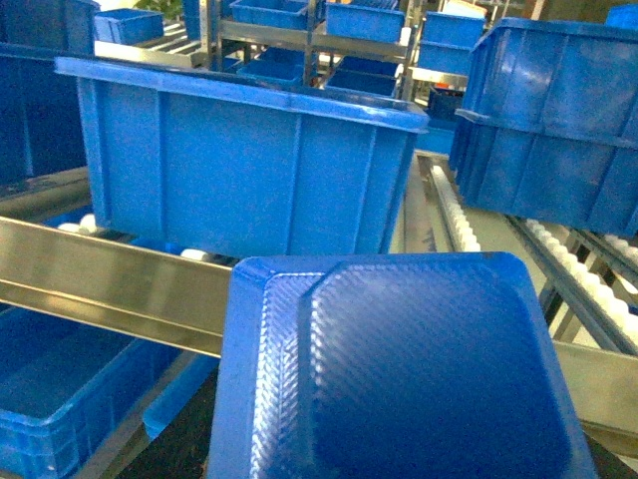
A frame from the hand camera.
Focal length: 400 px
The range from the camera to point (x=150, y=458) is 7.0 centimeters.
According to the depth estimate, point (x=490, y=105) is 72.7 centimeters from the camera.
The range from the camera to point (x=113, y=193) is 41.7 centimeters.
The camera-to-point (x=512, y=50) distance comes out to 68.2 centimeters.
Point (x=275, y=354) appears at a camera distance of 7.4 centimeters.
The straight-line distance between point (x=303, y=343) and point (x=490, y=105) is 77.1 centimeters.
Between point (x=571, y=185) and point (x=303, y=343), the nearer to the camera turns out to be point (x=303, y=343).
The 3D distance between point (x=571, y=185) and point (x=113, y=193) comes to 74.5 centimeters.
